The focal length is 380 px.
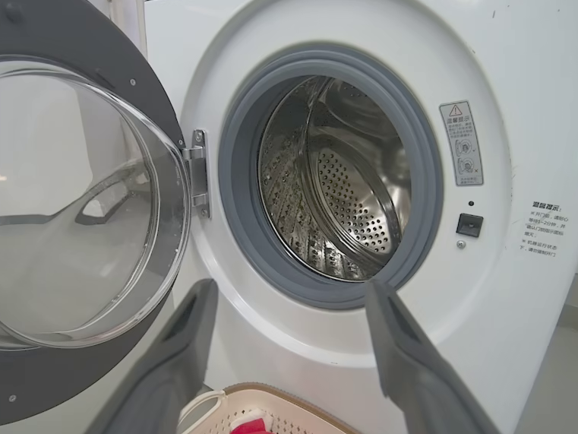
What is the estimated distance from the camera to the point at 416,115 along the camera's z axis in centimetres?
37.1

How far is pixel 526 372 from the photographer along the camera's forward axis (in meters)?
0.353

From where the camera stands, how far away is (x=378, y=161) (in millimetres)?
740

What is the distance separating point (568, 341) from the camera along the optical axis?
2.979ft

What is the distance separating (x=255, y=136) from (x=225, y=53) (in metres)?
0.121

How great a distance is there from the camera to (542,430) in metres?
0.649

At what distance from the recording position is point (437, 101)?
0.357 m

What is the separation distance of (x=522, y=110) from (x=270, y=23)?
0.281 m

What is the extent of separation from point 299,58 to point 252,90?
0.077 metres

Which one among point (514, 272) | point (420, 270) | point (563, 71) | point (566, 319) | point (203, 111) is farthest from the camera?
point (566, 319)

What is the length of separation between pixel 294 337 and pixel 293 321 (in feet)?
0.087

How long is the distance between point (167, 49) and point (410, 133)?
0.359 m

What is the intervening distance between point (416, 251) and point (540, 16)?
0.231 m

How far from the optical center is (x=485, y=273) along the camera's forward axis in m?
0.367

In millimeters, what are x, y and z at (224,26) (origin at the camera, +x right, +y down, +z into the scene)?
(-81, -234, 455)

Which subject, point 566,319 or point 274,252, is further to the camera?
point 566,319

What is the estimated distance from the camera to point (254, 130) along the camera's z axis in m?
0.542

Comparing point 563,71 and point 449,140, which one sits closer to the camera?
point 563,71

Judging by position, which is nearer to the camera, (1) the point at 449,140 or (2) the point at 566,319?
(1) the point at 449,140

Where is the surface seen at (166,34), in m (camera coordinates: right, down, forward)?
(-0.172, -0.253, 0.512)

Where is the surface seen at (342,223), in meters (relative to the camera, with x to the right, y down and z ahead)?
(0.110, 0.014, 0.815)

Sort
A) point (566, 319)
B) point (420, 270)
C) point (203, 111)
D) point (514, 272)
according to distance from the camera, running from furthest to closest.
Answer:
1. point (566, 319)
2. point (203, 111)
3. point (420, 270)
4. point (514, 272)

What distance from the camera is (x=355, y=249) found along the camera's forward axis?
2.665 feet
